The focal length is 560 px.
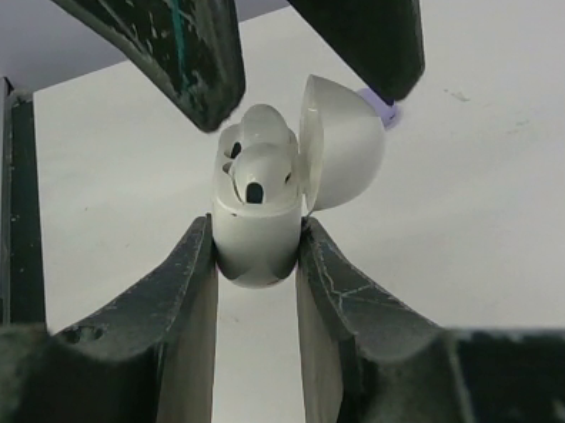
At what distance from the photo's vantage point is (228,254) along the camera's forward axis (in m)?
0.12

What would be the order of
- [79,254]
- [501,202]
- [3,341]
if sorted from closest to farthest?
[3,341], [501,202], [79,254]

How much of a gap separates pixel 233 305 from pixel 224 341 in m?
0.03

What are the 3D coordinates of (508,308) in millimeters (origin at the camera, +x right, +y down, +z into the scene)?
(161, 69, 408)

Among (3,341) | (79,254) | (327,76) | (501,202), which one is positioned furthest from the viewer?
(327,76)

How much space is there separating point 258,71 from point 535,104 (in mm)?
293

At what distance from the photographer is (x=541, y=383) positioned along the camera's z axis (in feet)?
0.11

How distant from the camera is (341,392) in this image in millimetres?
71

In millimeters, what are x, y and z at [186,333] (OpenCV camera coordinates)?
(-14, 17, 81)

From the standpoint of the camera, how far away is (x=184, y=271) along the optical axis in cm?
10.3

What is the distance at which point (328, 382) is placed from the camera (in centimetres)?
8.5

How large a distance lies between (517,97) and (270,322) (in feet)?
1.08

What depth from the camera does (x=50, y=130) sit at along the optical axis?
0.62 m

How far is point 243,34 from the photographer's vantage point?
0.69 meters

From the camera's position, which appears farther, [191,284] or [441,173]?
[441,173]

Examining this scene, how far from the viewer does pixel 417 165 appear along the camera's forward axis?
505 mm

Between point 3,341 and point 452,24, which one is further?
point 452,24

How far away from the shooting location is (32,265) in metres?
0.50

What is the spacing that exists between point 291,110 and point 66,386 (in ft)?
1.80

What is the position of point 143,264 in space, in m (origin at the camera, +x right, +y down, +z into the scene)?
(-0.120, 0.045, 0.481)

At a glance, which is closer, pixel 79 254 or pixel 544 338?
pixel 544 338

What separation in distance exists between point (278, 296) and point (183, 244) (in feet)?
1.07

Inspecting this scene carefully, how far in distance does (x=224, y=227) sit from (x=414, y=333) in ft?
0.18
